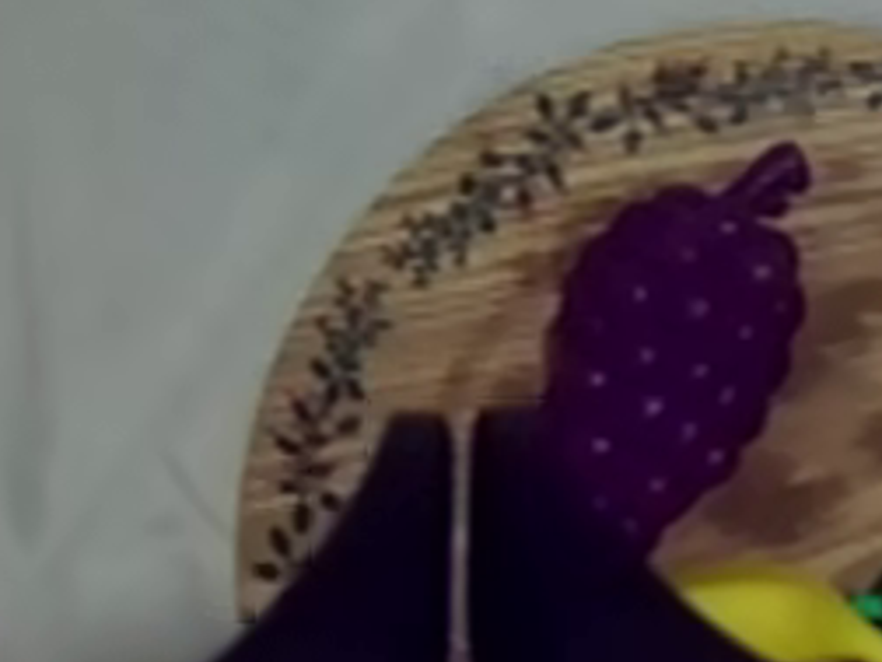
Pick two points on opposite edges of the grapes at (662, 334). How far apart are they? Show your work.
Physical size ≈ 6.9 cm
Edges: (558, 305), (790, 371)
Apparent size = √((790 - 558)² + (371 - 305)²) = 241 px
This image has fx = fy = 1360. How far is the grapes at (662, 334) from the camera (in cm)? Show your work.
Distance from the camera = focal length × physical size / apparent size = 1360 × 6.9 / 241 = 38.9 cm
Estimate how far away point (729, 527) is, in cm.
39.2
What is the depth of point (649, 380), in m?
0.361
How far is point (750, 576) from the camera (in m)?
0.362
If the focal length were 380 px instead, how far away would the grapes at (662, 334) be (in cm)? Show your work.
Distance from the camera = focal length × physical size / apparent size = 380 × 6.9 / 241 = 10.9 cm
